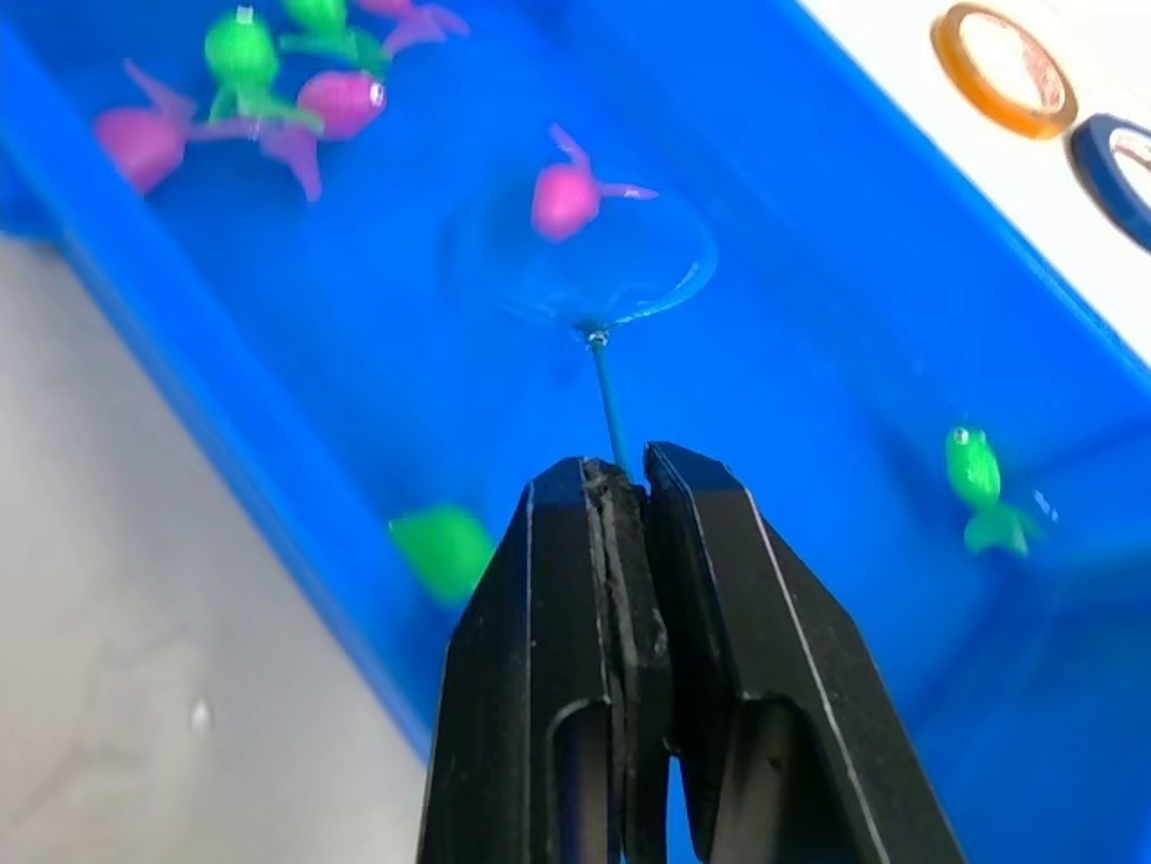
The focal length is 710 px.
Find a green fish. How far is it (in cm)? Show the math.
Pixel: (997, 526)
Opposite edges: (947, 441), (1011, 550)
Apparent size = √((1011 - 947)² + (550 - 441)²) = 126 px
Real size ≈ 3.7 cm
Distance = focal length · real size / apparent size = 710 · 3.7 / 126 = 20.8 cm
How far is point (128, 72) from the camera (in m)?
0.168
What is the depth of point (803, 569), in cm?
6.8
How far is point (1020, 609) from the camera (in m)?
0.198
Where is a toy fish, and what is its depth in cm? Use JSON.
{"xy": [326, 35], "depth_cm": 18.7}
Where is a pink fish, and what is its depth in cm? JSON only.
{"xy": [569, 193], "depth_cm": 19.7}
